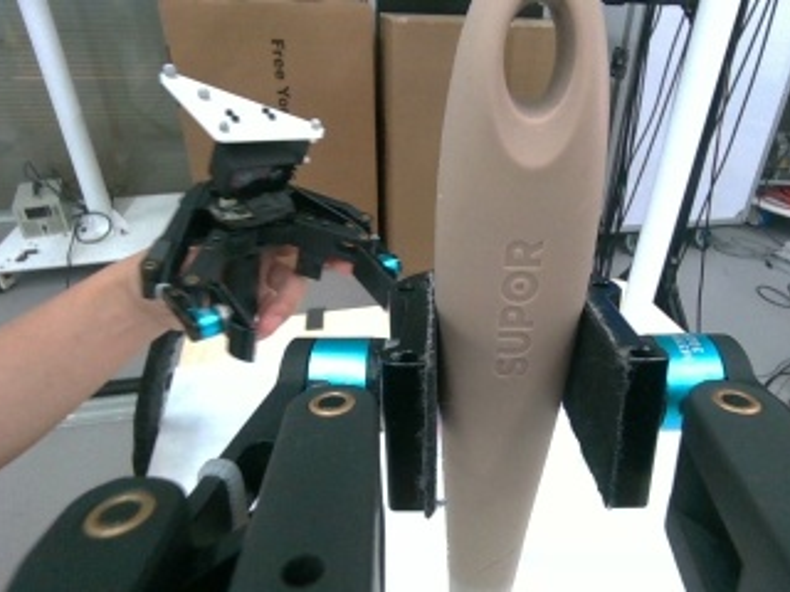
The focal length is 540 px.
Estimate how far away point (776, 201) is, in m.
2.576
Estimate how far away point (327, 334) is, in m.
0.640
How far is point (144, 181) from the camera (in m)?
2.557
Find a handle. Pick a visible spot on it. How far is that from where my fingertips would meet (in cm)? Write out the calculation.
Where the fingertips would meet: pixel (486, 326), depth ≈ 11.2 cm
Handle: pixel (522, 146), depth ≈ 7.5 cm
Ahead = object depth − fingertip depth = 7.5 − 11.2 = -3.7 cm
Right of the fingertips ≈ 0.2 cm
Down from the fingertips ≈ -2.7 cm
Total distance = √(ahead² + right² + down²) = √((-3.7)² + 0.2² + (-2.7)²) = 4.6 cm
